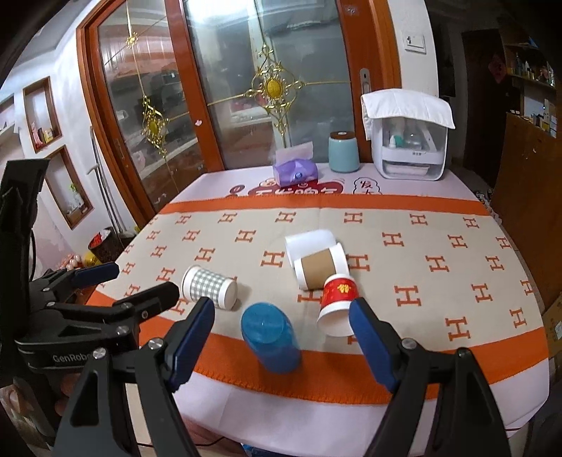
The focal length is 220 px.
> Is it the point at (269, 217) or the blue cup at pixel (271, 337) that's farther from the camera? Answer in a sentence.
Between the point at (269, 217) and the blue cup at pixel (271, 337), the greater distance from the camera belongs to the point at (269, 217).
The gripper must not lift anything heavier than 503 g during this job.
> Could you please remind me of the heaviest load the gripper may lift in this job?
The gripper may lift up to 503 g.
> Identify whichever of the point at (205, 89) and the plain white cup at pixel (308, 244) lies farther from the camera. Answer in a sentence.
Between the plain white cup at pixel (308, 244) and the point at (205, 89), the one that lies farther from the camera is the point at (205, 89).
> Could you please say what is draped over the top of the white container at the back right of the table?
A white cloth is draped over the top of it.
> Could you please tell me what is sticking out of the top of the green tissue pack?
The tissue pack is actually purple, and a pale tissue is sticking out of it.
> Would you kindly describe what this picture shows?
A black gripper reaches over a table with a patterned cloth, where several cups are scattered in front of a few household items, with a large glass door behind.
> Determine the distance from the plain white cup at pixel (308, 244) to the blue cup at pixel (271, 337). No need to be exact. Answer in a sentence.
As the crow flies, the plain white cup at pixel (308, 244) to the blue cup at pixel (271, 337) is 21 cm.
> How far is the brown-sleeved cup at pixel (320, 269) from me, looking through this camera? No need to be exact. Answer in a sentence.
From the viewpoint of this photo, the brown-sleeved cup at pixel (320, 269) is 34 cm away.
